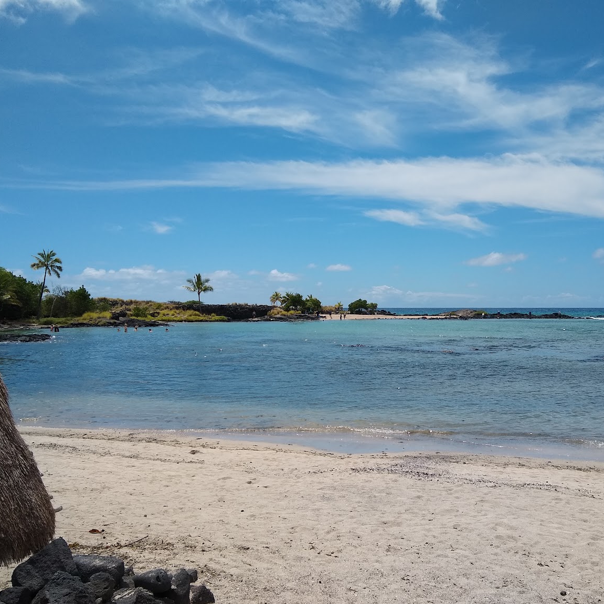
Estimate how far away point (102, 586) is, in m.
4.430
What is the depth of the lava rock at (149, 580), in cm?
475.8
